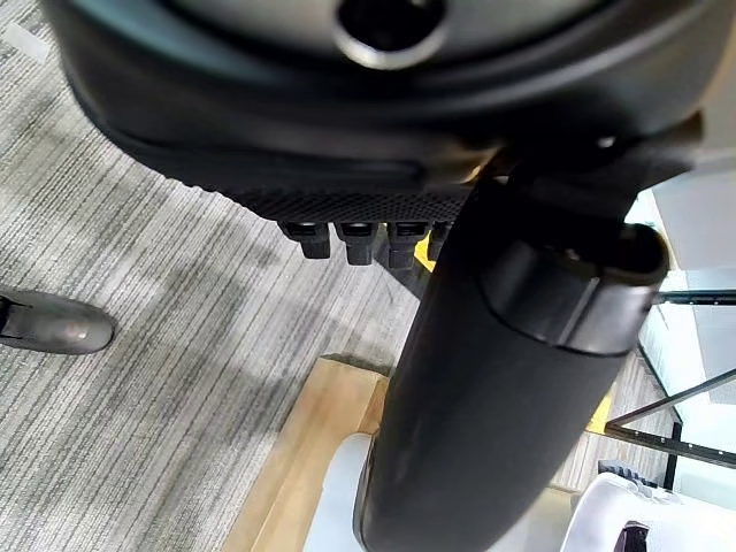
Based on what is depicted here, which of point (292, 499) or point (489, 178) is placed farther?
point (292, 499)

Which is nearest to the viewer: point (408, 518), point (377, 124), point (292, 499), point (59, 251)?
point (377, 124)

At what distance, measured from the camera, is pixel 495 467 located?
7.5 centimetres

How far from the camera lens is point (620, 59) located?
41mm

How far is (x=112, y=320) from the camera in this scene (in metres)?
0.44

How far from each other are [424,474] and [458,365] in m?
0.03

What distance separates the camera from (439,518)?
8.5 centimetres

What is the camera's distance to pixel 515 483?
0.08 meters

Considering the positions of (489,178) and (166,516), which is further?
(166,516)

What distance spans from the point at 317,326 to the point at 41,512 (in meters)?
0.41

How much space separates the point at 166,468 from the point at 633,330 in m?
0.57

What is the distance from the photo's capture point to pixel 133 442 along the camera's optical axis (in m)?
0.45

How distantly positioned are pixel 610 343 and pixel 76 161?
0.58 metres

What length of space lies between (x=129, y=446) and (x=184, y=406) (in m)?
0.07

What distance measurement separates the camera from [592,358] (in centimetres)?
6.3

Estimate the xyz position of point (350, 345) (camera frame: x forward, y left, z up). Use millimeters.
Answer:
(648, 63, -102)

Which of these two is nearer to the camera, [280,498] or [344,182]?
[344,182]

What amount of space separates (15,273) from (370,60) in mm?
546

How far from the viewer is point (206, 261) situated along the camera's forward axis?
1.652 ft

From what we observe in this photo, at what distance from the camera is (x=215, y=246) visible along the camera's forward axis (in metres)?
0.51

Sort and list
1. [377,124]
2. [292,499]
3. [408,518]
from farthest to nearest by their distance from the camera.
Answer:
[292,499] > [408,518] > [377,124]

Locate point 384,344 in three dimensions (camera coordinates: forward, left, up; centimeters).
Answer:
(70.1, -0.2, -10.9)

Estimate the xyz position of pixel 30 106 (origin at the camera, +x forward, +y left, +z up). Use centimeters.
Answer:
(39.1, 41.2, 21.6)
